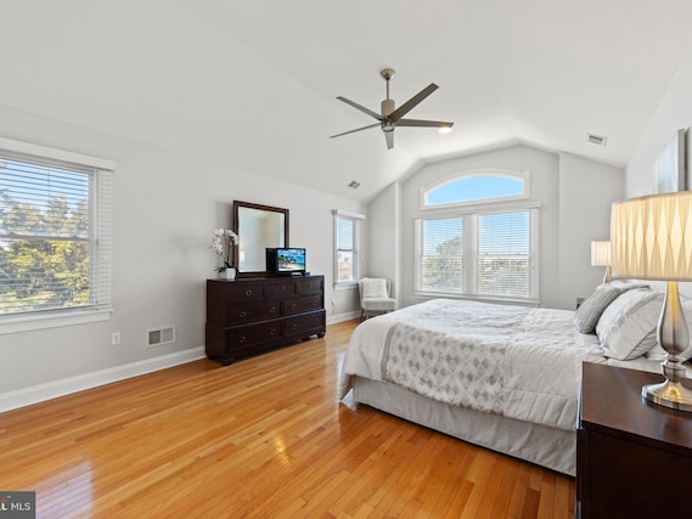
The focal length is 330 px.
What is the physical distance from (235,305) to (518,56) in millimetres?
3546

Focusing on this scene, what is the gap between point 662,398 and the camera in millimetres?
1128

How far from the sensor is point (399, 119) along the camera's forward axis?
2.95 meters

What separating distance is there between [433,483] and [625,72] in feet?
9.64

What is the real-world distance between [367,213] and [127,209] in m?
4.38

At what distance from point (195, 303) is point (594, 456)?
381cm

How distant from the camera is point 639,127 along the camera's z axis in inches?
121

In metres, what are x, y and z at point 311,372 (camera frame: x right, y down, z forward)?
(-0.36, 1.19, 3.44)

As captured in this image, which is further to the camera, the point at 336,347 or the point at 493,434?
the point at 336,347

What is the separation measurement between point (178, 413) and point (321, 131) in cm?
349

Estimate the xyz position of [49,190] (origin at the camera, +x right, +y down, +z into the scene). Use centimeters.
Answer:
(-259, -61, 280)

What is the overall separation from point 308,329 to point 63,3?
393 cm

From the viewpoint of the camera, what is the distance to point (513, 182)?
17.5ft

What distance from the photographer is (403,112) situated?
2.77 metres

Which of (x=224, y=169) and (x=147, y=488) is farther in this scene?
(x=224, y=169)

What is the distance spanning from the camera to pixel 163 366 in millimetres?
3516

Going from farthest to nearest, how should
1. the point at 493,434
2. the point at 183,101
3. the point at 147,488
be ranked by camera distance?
the point at 183,101 > the point at 493,434 > the point at 147,488

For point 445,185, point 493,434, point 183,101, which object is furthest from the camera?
point 445,185

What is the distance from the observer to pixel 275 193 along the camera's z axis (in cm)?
480

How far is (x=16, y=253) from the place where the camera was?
2620 mm

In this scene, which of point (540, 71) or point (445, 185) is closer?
point (540, 71)

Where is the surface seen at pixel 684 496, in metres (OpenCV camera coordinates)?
(0.91, 0.64, 0.90)

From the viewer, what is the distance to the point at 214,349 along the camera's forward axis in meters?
3.75
